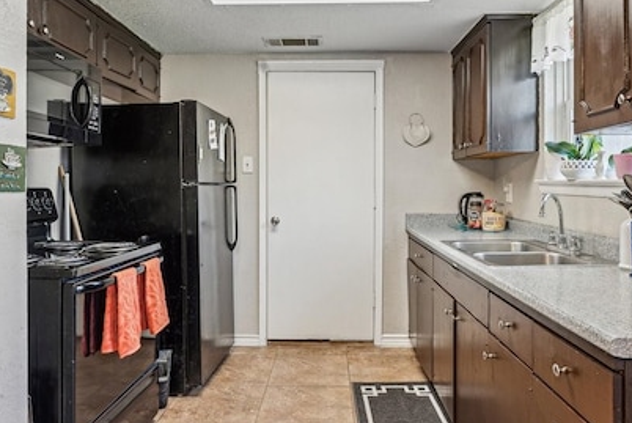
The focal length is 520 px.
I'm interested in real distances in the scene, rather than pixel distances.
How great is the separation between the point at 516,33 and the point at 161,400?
111 inches

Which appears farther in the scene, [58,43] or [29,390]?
[58,43]

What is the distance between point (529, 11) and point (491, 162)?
1.22 metres

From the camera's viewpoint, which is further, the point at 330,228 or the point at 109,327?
the point at 330,228

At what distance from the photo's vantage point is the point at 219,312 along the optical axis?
3.43 metres

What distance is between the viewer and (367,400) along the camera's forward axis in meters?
2.92

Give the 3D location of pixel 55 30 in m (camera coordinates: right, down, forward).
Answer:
(-1.19, -0.83, 2.39)

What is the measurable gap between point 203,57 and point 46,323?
8.23 feet

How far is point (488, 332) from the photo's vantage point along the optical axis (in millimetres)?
1900

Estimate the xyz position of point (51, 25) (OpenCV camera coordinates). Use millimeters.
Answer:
(-1196, -839, 2349)

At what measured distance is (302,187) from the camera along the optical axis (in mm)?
3902

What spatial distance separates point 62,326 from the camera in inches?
73.1

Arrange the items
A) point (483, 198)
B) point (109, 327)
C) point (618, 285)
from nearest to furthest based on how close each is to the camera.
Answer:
point (618, 285) < point (109, 327) < point (483, 198)

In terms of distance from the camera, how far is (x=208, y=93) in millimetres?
3844

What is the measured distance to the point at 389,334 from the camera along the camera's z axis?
12.8 feet

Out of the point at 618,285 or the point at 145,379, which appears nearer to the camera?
the point at 618,285

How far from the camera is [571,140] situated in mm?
2676

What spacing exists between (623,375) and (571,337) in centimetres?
19

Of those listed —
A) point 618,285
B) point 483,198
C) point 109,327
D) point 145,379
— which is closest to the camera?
point 618,285

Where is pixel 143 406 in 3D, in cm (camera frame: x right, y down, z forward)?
(-82, 93, 252)

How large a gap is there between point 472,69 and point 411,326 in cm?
180

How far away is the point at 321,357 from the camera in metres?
3.65

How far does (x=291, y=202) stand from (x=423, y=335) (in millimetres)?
1374
